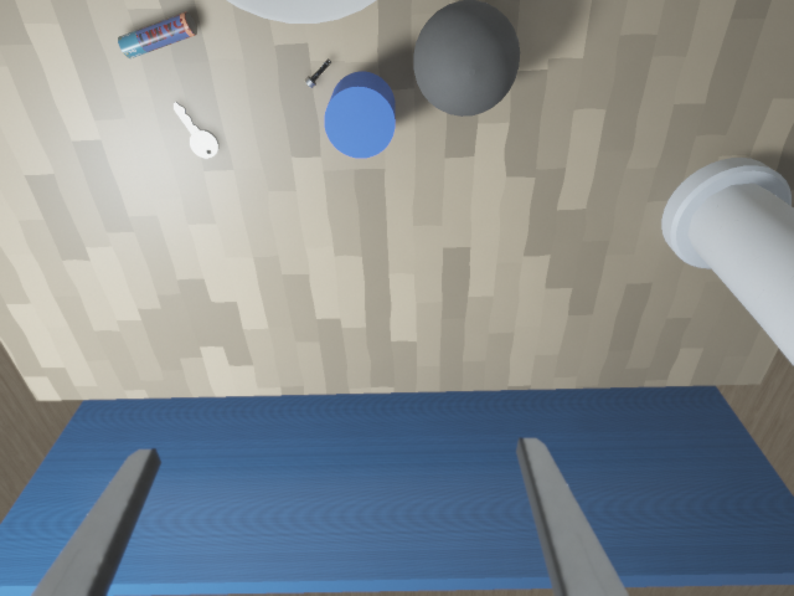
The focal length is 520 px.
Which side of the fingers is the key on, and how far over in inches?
Approximately 5 in left.
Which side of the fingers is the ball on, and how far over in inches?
For the ball: 2 in right.
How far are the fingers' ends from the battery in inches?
My estimate: 14 in.
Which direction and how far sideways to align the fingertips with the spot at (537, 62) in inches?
It comes to 5 in right.
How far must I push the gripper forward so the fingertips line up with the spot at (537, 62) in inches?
About 13 in along the axis.
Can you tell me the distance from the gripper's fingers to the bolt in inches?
It's 13 in.
